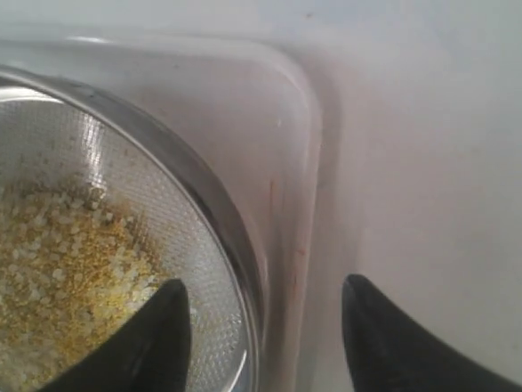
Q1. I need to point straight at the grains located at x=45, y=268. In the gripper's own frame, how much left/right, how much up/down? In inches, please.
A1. Move 3.9 in to the left and 1.1 in down.

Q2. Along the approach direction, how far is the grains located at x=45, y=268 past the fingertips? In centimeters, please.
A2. About 7.9 cm, forward only.

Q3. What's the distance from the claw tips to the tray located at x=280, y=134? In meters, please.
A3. Distance is 0.083 m.

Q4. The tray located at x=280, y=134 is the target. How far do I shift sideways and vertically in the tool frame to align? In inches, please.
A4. The alignment correction needed for the tray located at x=280, y=134 in the tool frame is 0.4 in to the right and 1.4 in up.

